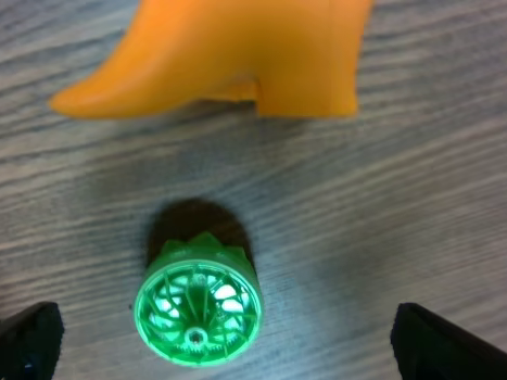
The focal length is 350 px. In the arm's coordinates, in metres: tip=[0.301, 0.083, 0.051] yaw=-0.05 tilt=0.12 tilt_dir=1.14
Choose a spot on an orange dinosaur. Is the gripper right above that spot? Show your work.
Orange dinosaur: at (266, 52)
Going straight down, the gripper lands at: (217, 250)
Offset right in the picture: about 0.010 m
Offset up in the picture: about 0.069 m
Picture right, in the arm's axes = (cos(yaw), sin(yaw)) = (cos(-0.05), sin(-0.05)) = (0.999, -0.050)
Picture up, in the arm's axes = (-sin(yaw), cos(yaw)) = (0.050, 0.999)
Move = offset right * picture right + offset up * picture up = 0.010 * (0.999, -0.050) + 0.069 * (0.050, 0.999) = (0.013, 0.068) m
New position = tip + move = (0.301, 0.083) + (0.013, 0.068) = (0.314, 0.151) m
Distance to move = sqrt(0.013^2 + 0.068^2) = 0.069 m
Lined up (within 0.02 m)? 0.069 >= 0.02, so no
